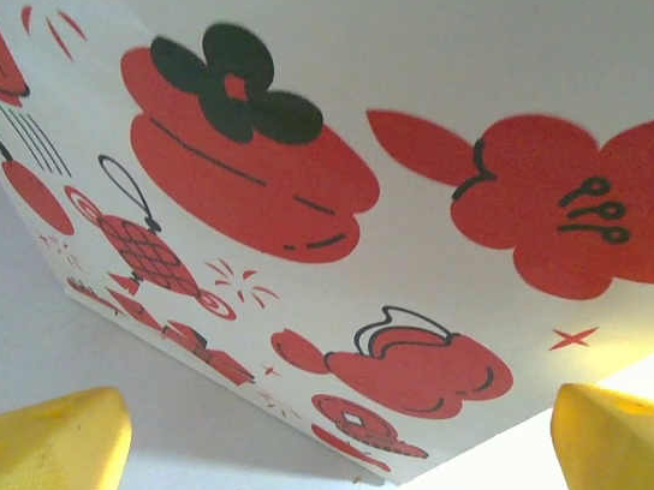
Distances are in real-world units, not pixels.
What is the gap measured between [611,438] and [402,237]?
49 mm

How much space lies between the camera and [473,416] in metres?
0.144

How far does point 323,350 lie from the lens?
15.6 centimetres

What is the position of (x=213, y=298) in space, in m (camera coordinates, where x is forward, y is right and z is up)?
(0.166, -0.040, -0.019)

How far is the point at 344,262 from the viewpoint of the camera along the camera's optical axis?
0.371ft

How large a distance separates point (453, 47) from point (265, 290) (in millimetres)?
97

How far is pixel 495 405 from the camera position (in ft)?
0.433

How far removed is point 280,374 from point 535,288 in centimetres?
12.6

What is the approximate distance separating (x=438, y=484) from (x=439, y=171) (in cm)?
21.1

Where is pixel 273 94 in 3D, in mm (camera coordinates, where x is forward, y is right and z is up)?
(84, -10, 27)

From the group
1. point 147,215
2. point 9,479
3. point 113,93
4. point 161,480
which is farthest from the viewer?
point 161,480

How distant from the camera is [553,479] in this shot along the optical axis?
9.75 inches

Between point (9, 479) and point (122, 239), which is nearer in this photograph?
point (9, 479)

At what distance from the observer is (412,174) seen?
83 millimetres

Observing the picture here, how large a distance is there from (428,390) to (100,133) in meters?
0.118

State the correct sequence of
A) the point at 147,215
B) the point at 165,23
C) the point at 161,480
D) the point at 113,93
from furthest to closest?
the point at 161,480 > the point at 147,215 > the point at 113,93 > the point at 165,23

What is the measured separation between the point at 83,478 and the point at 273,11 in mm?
83

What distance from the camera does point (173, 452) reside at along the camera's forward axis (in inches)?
9.05

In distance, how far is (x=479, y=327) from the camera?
0.355 ft

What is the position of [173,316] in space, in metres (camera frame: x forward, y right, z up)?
(0.203, -0.065, -0.030)

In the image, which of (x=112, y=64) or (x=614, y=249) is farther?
(x=112, y=64)

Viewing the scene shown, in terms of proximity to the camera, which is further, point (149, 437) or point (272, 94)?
point (149, 437)

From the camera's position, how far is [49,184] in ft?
0.533
